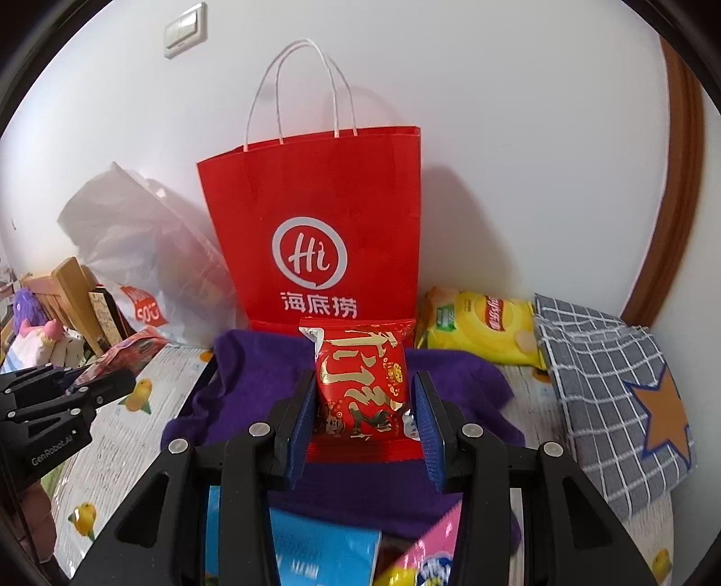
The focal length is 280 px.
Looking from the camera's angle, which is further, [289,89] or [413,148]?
[289,89]

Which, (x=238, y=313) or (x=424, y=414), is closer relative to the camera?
(x=424, y=414)

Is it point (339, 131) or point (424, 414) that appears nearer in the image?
point (424, 414)

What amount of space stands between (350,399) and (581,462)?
0.266 metres

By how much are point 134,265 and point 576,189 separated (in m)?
0.605

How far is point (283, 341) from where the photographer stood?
0.350m

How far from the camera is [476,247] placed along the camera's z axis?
1.224 feet

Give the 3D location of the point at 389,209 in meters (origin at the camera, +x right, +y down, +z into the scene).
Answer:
(0.020, -0.084, 0.229)

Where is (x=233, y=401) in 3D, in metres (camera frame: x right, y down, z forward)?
(-0.168, 0.119, 0.309)

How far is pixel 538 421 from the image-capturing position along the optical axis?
26.6 centimetres

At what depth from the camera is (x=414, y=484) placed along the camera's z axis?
0.225m

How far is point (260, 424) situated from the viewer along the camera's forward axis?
0.076m

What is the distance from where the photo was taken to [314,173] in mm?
218

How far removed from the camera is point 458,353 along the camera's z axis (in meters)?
0.313

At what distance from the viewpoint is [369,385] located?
10.5 cm

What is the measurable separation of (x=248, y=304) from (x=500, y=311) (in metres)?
0.342

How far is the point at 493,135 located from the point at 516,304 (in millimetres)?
237

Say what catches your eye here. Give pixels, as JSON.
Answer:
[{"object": "orange star", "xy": [665, 415]}]
